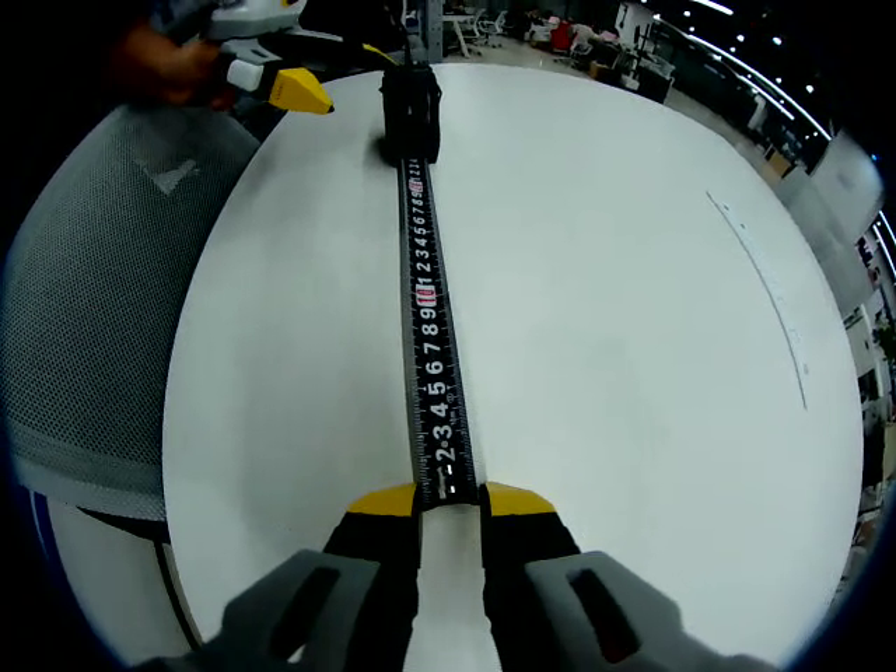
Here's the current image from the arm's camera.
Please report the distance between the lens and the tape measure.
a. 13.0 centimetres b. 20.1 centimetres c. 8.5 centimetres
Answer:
a
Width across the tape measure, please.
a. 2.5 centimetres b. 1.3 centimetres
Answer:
a
